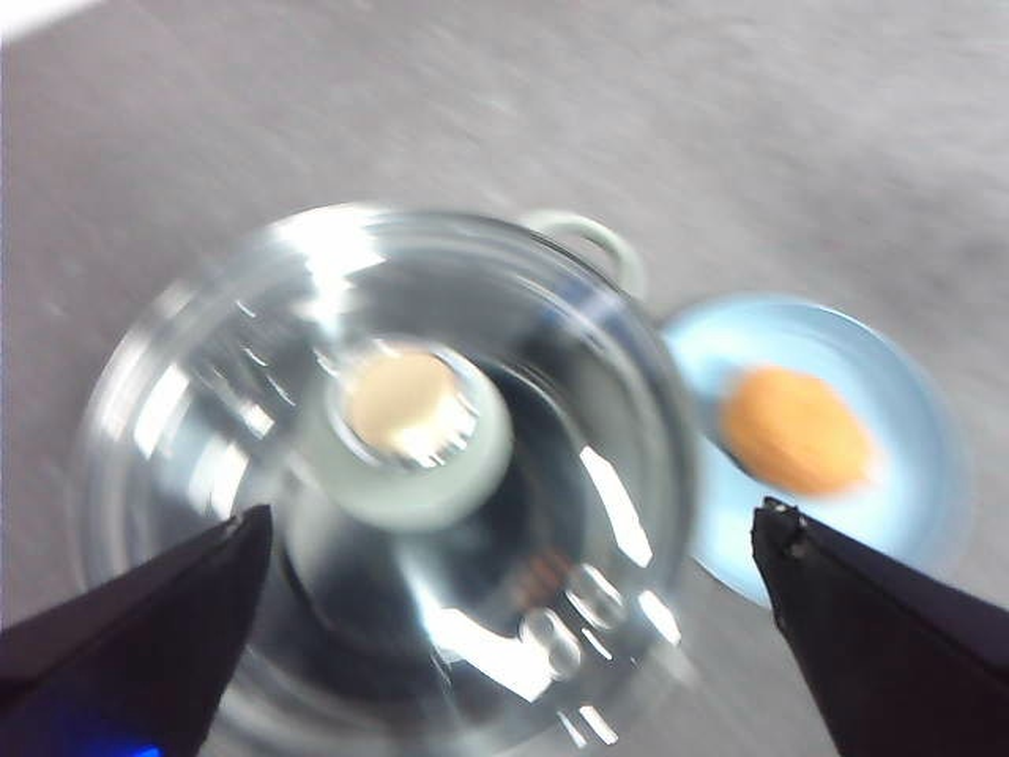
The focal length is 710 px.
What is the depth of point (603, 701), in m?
0.26
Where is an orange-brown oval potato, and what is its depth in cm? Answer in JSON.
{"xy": [790, 429], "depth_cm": 41.5}
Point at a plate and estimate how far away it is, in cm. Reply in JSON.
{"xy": [908, 511], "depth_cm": 43.8}
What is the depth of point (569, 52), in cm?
57.0
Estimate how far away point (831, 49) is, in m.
0.60
